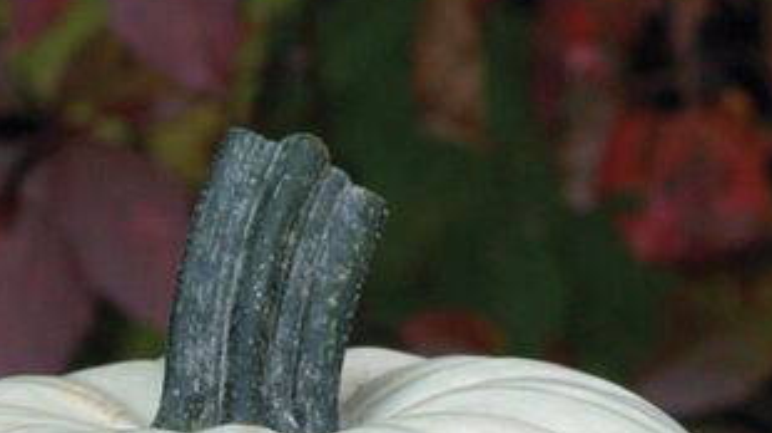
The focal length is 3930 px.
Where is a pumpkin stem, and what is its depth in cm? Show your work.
Pixel: (267, 289)
Edge pixels: (237, 424), (302, 138)
Apparent size = sqrt((302 - 237)**2 + (424 - 138)**2) = 293 px
Physical size ~ 6.1 cm
Distance = focal length * physical size / apparent size = 3930 * 6.1 / 293 = 81.8 cm
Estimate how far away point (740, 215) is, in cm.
102.3
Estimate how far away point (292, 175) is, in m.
0.821
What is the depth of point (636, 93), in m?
1.045
